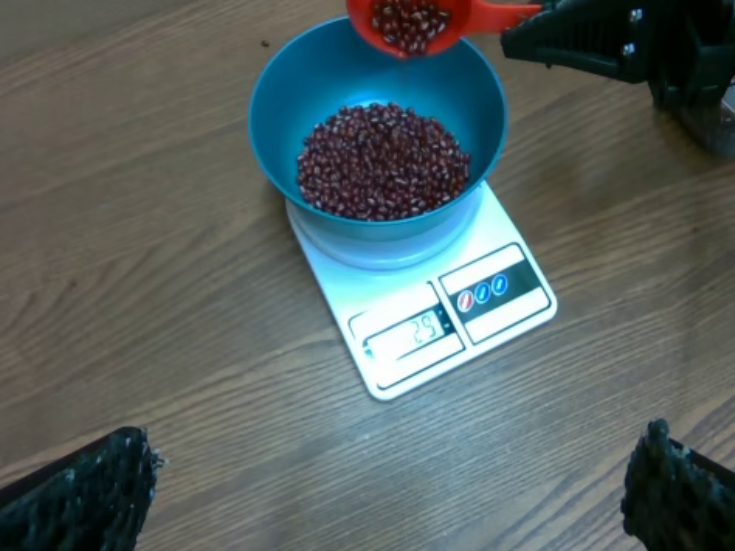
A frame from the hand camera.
The side offset from the fingertips to the blue bowl at x=329, y=73 works out to 5.2 cm left.
Only counting the approach direction, the white scale at x=439, y=294 is forward of the fingertip plane by 25.3 cm.
To bring the tool in line with the white scale at x=439, y=294, nudge it right.
Moving straight along its axis, the tool tip reaches the level of the blue bowl at x=329, y=73 after 33.4 cm.
